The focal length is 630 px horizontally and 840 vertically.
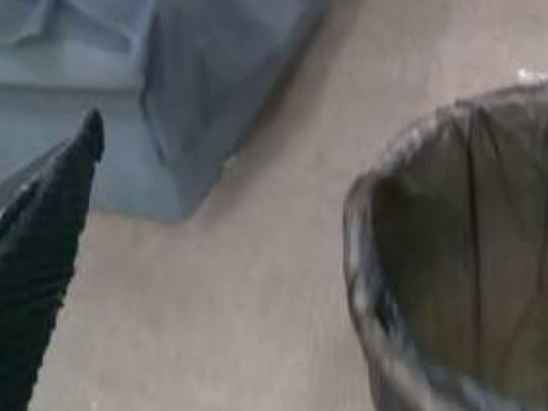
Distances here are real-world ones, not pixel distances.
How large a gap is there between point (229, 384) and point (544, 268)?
348mm

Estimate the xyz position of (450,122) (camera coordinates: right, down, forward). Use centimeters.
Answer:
(13.3, -4.7, 47.0)

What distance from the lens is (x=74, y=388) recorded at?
733 mm

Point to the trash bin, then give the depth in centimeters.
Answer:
(539, 341), 53.9 centimeters

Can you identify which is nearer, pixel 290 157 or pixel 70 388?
pixel 70 388

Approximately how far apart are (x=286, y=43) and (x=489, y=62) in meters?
0.342

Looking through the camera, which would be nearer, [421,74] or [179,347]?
[179,347]

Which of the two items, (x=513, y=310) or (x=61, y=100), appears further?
(x=61, y=100)

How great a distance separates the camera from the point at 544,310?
0.521 metres

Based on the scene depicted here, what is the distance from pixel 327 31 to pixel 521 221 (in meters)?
0.771

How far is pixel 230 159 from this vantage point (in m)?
0.994

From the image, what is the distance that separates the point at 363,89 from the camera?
3.452 ft

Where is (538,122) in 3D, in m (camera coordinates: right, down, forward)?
(0.196, -0.046, 0.460)

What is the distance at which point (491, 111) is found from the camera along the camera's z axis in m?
0.468

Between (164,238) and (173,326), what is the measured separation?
5.70 inches

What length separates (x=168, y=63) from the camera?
2.471ft

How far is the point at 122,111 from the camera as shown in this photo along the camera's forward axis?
80.7cm

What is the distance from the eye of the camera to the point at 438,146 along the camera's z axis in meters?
0.470
